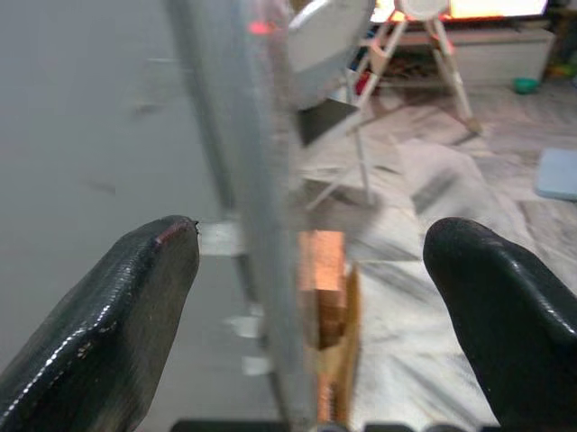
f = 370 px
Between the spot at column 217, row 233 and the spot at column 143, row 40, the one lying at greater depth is the spot at column 217, row 233.
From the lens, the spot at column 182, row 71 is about 21.5 cm away.
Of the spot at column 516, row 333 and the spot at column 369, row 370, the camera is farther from the spot at column 369, row 370.
